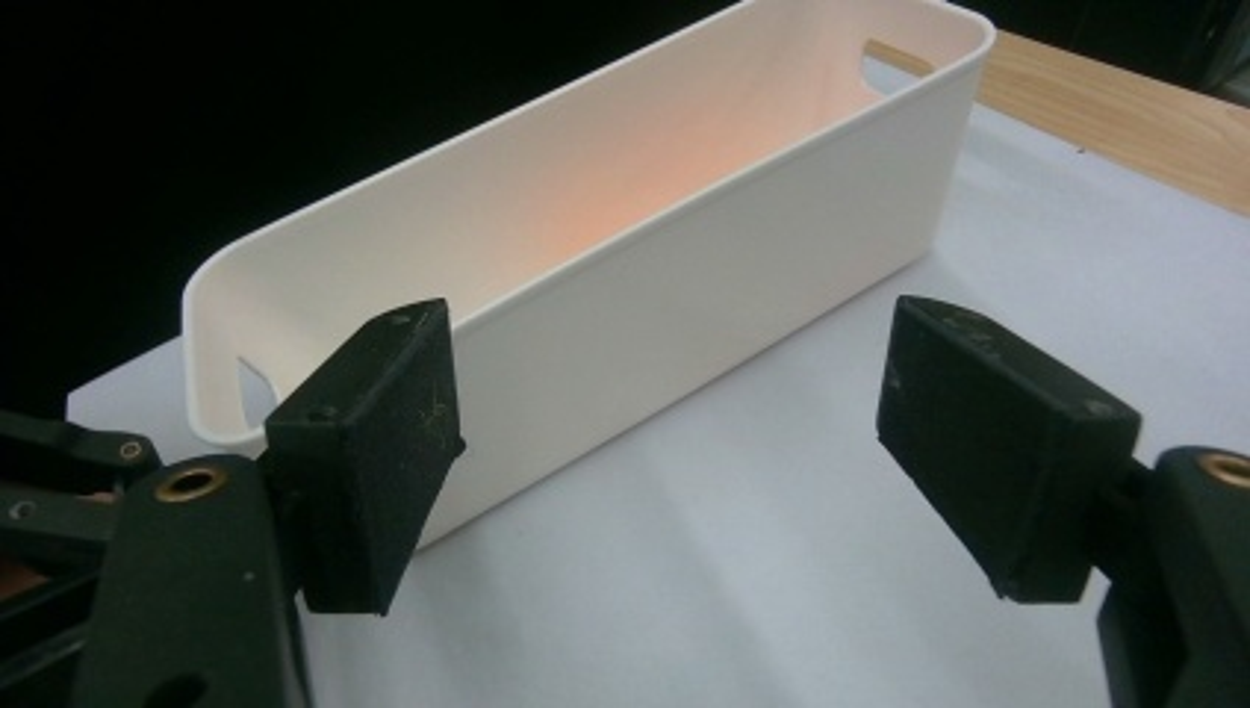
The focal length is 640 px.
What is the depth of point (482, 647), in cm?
21.5
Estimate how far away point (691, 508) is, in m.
0.231
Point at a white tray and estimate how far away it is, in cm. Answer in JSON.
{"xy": [658, 216], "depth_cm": 18.6}
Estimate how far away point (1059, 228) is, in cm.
27.7
